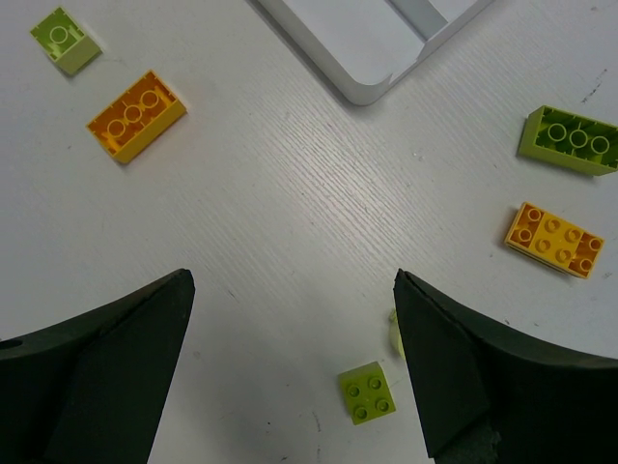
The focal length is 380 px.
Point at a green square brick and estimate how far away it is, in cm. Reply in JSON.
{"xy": [68, 45], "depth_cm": 28.2}
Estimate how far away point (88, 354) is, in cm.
8.0
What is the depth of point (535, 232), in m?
0.268
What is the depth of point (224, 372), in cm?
28.2
